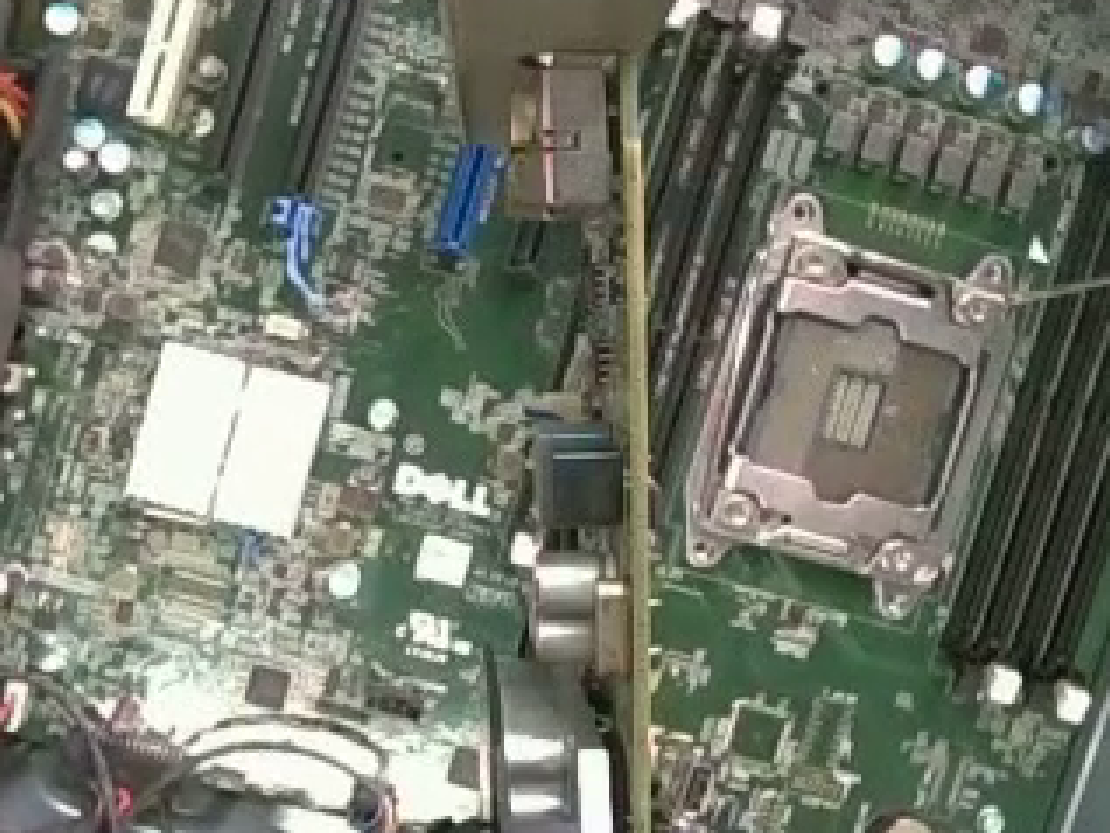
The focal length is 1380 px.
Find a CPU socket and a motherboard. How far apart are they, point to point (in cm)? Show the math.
CPU socket: pixel (852, 400), depth: about 37.0 cm
Motherboard: pixel (954, 120), depth: about 36.7 cm
Difference across the image: about 7.9 cm
Depth difference = 37.0 - 36.7 = 0.3 cm
Distance = sqrt(difference across the image^2 + depth difference^2) = sqrt(7.9^2 + 0.3^2) = 7.9 cm
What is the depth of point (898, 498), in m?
0.373
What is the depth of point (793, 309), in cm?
36.4
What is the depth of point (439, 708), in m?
0.371
